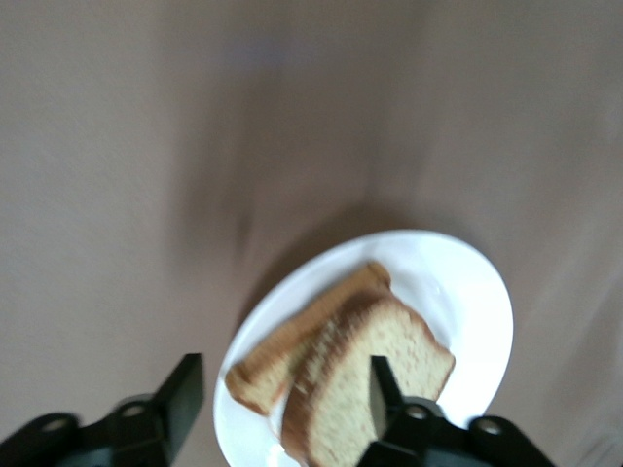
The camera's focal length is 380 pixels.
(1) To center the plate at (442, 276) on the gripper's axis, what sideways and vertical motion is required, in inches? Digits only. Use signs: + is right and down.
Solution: [3.9, -0.8]
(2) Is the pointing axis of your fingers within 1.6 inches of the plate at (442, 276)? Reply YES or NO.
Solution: NO
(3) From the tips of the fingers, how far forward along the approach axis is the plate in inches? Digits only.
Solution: 3.8
